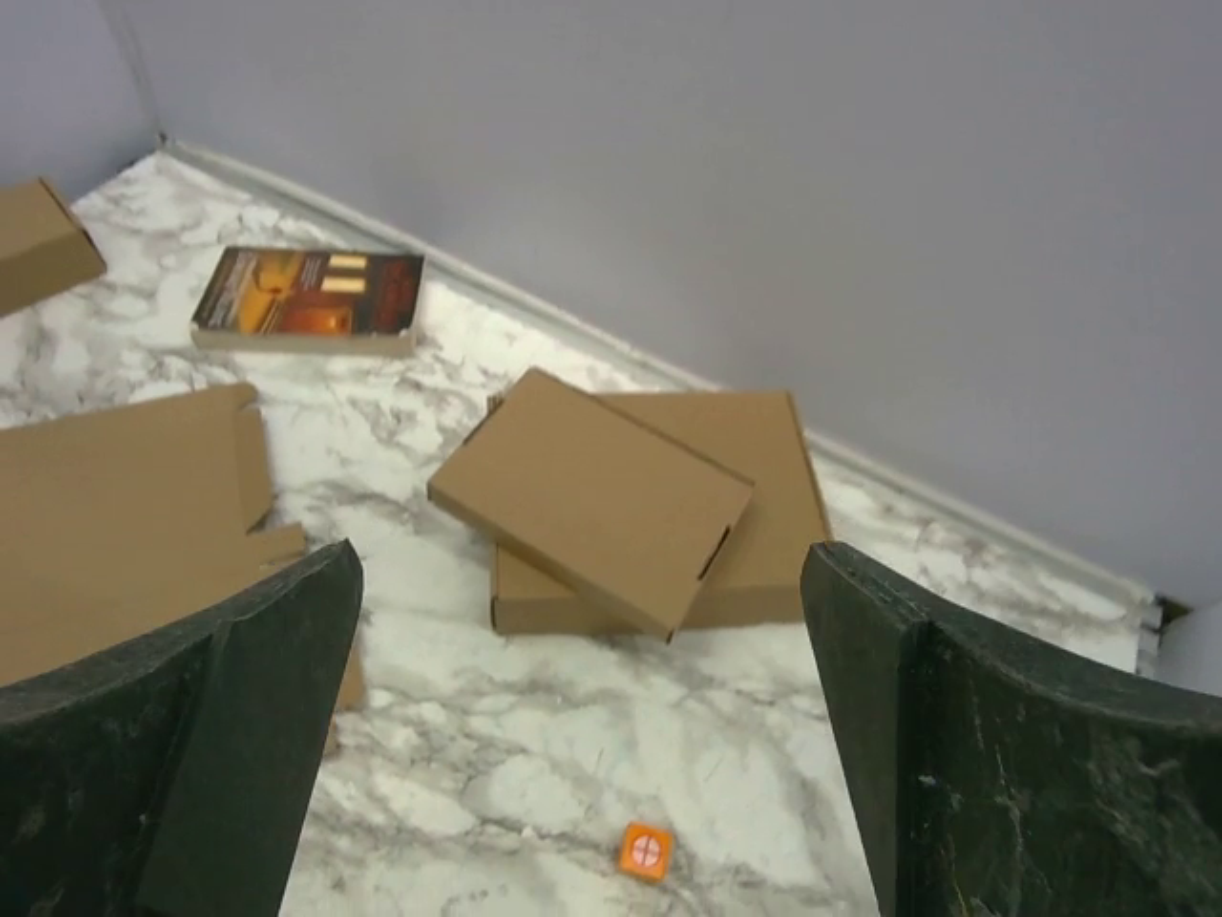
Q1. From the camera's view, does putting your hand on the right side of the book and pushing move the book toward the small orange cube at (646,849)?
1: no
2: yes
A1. 1: no

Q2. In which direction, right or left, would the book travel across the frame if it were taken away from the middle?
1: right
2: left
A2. 2: left

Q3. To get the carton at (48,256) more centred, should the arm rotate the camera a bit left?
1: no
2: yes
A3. 2: yes

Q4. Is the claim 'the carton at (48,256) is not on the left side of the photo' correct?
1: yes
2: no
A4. 2: no

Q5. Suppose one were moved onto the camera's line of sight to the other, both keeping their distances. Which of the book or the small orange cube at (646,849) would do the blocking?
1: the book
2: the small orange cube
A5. 2: the small orange cube

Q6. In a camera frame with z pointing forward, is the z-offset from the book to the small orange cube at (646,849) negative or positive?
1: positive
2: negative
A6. 2: negative

